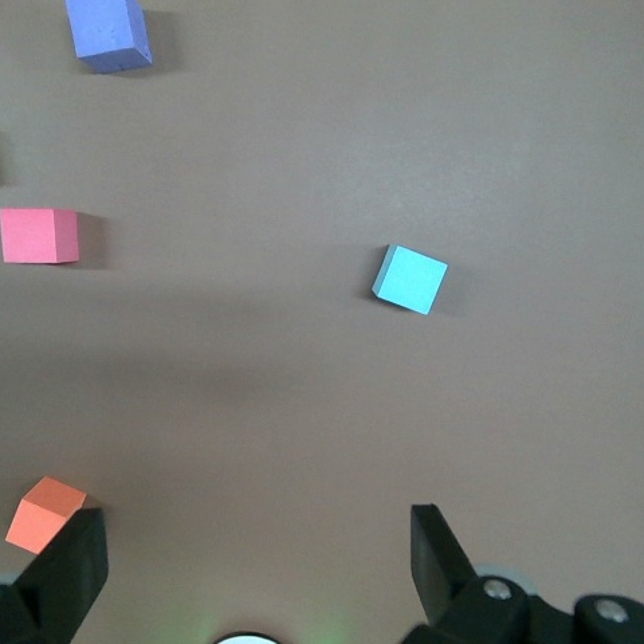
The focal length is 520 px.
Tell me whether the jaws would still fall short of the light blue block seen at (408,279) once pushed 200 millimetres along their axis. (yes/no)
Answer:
yes
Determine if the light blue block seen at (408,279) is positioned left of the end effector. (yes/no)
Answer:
no
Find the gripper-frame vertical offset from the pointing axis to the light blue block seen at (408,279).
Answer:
61 millimetres up
